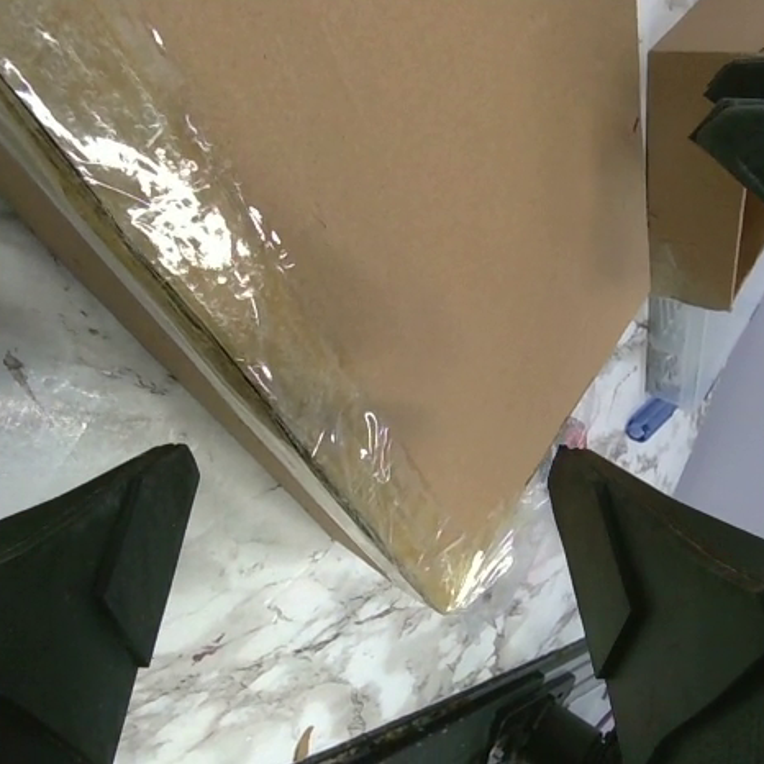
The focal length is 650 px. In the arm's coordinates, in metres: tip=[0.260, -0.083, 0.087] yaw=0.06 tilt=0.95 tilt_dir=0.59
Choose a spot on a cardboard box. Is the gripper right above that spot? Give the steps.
Cardboard box: at (710, 228)
Where the gripper would land: (326, 440)
Error right in the picture ≈ 0.359 m
Error up in the picture ≈ -0.010 m, ignoring height (the point only appears above the landing spot because of the viewpoint)
Picture right, in the arm's axes = (cos(yaw), sin(yaw)) = (cos(0.06), sin(0.06)) = (0.998, 0.060)
Picture up, in the arm's axes = (-sin(yaw), cos(yaw)) = (-0.060, 0.998)
Move = error right × picture right + error up × picture up = 0.359 × (0.998, 0.060) + (-0.010) × (-0.060, 0.998) = (0.359, 0.012) m
Goal = tip + move = (0.260, -0.083) + (0.359, 0.012) = (0.619, -0.071) m
Distance to move = √(0.359² + 0.012²) = 0.359 m
Lined up (within 0.02 m)? 0.359 ≥ 0.02, so no
